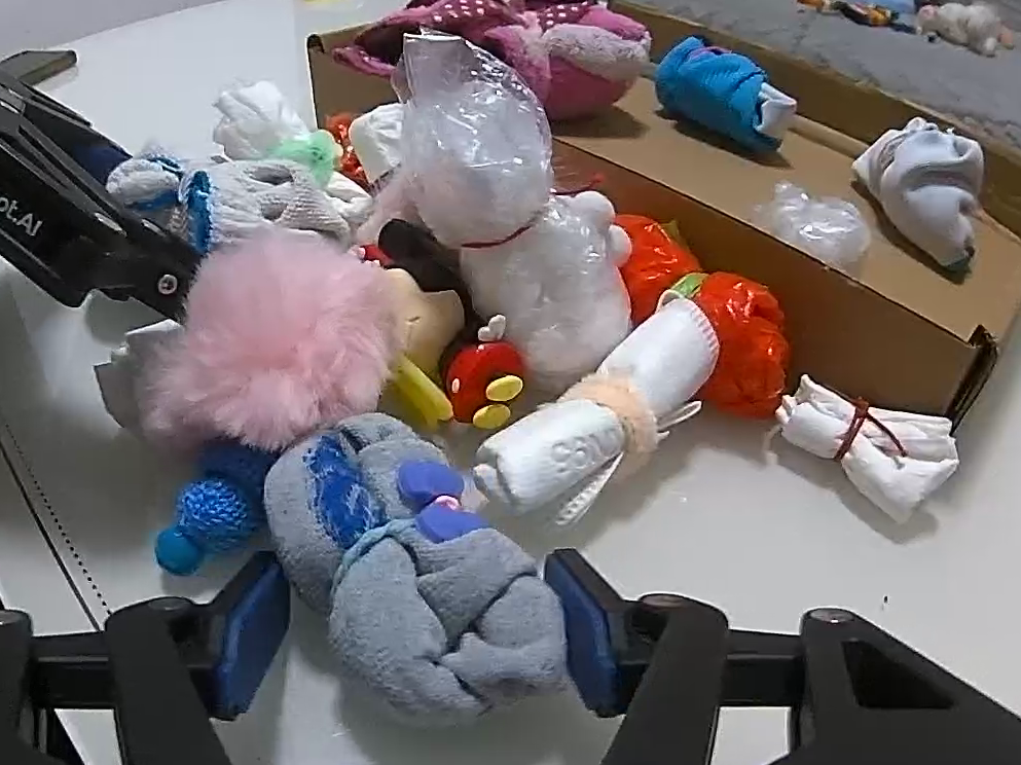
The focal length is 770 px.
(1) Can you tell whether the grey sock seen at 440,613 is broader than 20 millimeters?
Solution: yes
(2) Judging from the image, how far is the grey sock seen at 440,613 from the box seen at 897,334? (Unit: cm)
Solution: 15.3
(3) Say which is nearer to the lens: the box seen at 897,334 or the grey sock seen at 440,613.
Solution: grey sock
